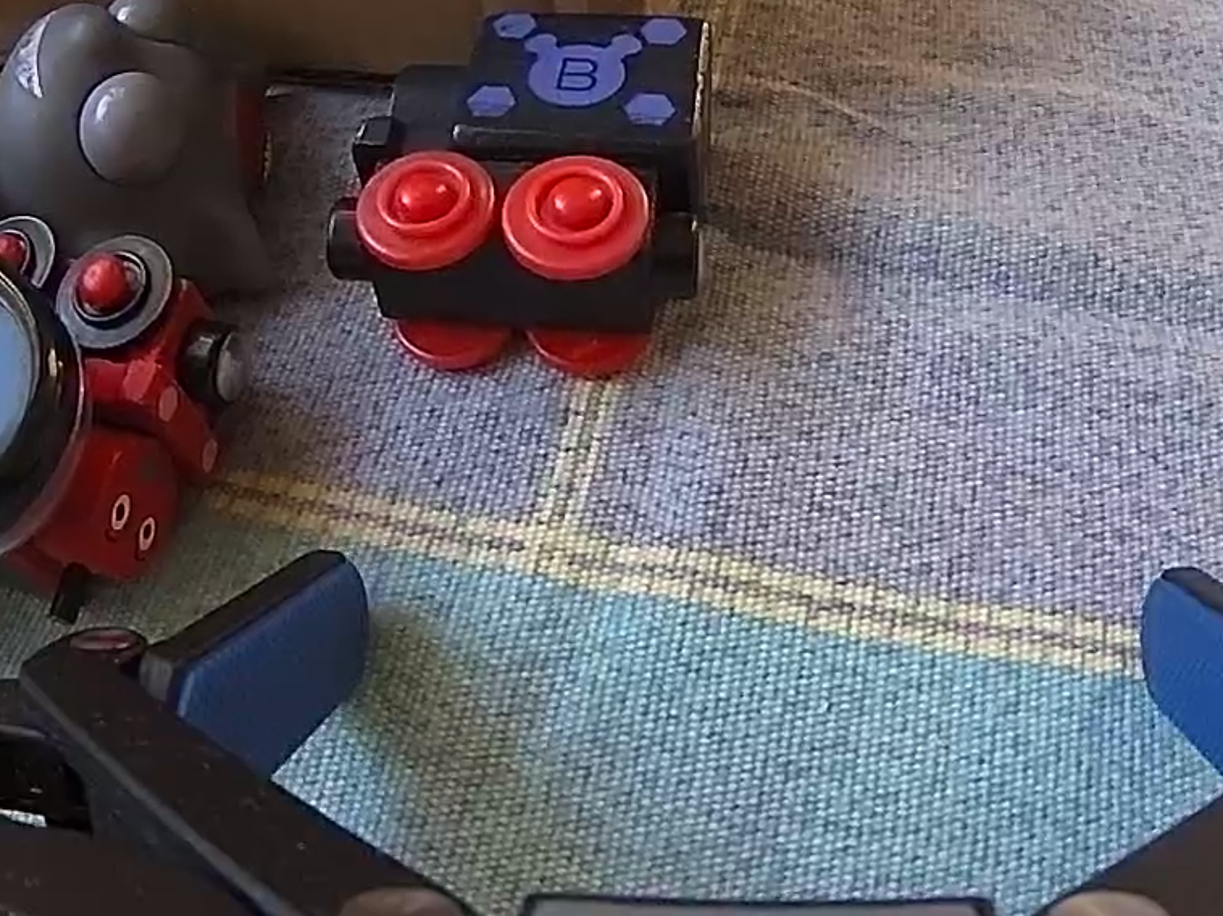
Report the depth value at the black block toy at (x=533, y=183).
15.8 cm.
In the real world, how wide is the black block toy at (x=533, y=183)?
4.8 cm.
